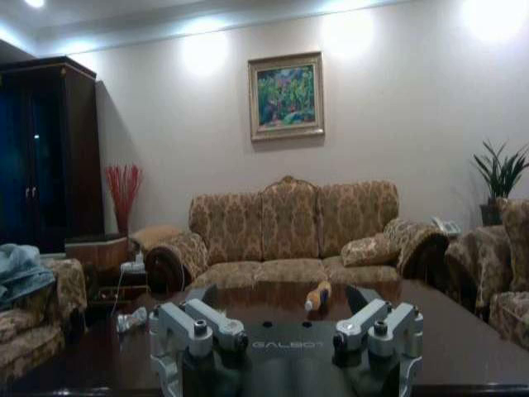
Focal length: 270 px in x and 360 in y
Is the framed painting's width bigger than 2 metres? Write 1 for yes and 0 for no.
0
Give me the depth of the framed painting. Measure in meters. No need to be exact.
2.9
